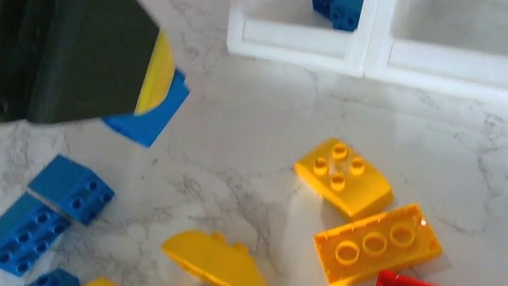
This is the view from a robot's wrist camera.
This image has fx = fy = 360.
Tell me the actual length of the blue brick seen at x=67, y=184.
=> It measures roughly 48 mm.
